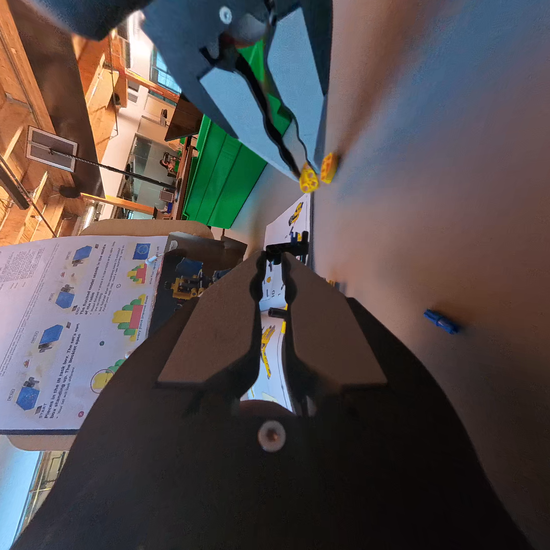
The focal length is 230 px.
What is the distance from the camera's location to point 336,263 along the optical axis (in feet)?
0.615

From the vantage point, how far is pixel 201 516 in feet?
0.130

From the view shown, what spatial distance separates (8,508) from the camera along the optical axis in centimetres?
338.7

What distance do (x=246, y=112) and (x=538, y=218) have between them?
0.524 ft

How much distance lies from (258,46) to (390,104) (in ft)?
0.715

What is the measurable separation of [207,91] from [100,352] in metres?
0.351

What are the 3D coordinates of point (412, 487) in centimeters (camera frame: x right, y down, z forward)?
(2.6, 4.0, 4.3)

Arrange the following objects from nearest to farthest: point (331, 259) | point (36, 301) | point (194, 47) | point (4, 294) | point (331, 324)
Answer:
point (331, 324), point (194, 47), point (331, 259), point (36, 301), point (4, 294)

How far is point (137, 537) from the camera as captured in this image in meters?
0.038

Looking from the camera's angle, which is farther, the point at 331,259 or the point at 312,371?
the point at 331,259

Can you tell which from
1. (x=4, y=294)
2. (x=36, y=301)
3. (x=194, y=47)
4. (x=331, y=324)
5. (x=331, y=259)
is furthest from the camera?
(x=4, y=294)

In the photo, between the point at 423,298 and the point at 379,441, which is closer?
the point at 379,441

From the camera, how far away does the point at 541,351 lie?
0.083m

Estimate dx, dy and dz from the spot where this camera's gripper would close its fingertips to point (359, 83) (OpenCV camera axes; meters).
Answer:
(0.075, -0.156, 0.054)

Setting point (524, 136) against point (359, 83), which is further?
point (359, 83)

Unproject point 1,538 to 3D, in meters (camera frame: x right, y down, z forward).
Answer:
(-3.877, 3.735, 3.272)

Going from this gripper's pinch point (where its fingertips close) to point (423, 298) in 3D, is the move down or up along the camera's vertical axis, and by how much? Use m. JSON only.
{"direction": "down", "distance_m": 0.027}

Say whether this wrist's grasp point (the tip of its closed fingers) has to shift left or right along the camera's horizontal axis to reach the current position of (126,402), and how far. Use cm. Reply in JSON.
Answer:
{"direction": "left", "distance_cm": 3.8}

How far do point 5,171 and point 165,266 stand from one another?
5041 mm

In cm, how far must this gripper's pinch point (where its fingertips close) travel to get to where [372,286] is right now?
6.8

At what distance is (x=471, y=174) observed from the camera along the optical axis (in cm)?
11.4

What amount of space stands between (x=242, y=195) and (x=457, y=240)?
1.247ft

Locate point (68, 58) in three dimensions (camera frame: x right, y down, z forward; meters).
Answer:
(-3.141, -3.293, 3.511)

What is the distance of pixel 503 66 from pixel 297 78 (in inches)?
3.92

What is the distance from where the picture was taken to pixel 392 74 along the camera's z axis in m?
0.173

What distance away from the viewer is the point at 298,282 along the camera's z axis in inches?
4.07

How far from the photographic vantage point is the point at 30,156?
186.2cm
